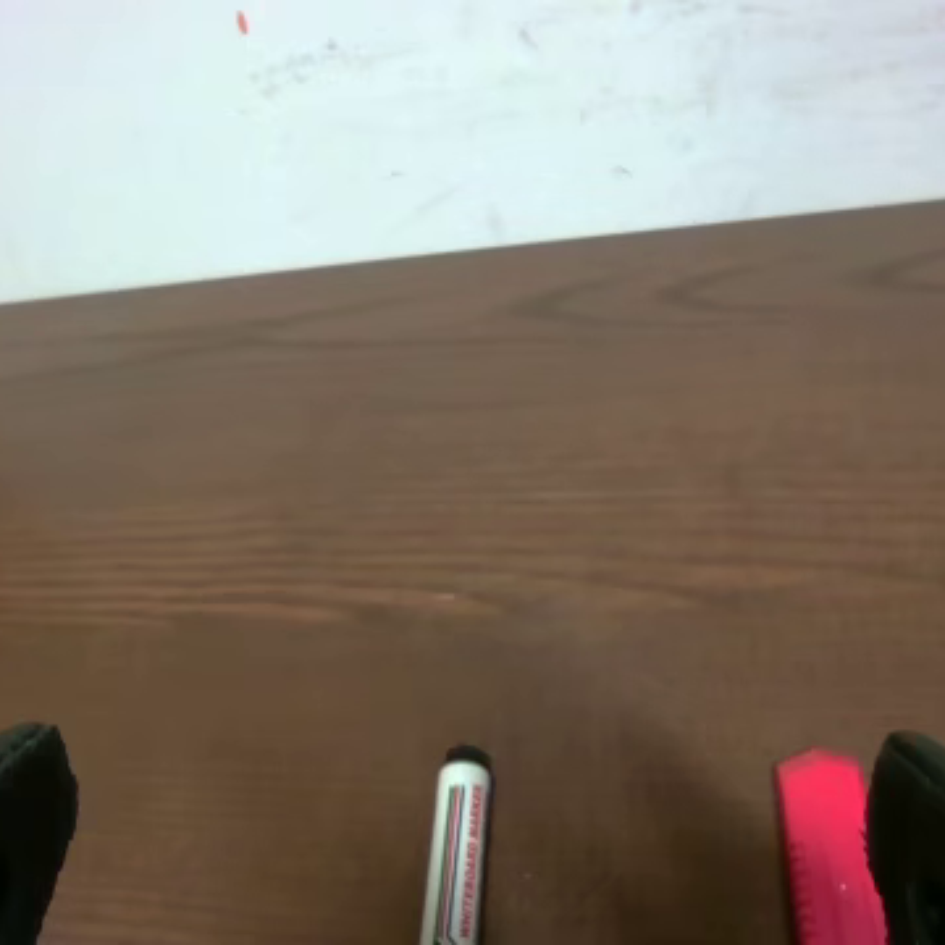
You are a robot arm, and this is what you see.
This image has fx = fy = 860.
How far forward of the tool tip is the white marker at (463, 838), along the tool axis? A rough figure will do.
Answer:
10 cm
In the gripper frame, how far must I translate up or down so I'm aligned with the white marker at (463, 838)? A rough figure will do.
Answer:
13 cm down
